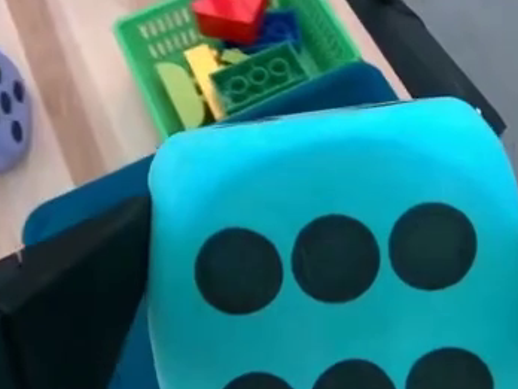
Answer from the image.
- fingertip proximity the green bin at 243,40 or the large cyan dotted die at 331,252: The large cyan dotted die.
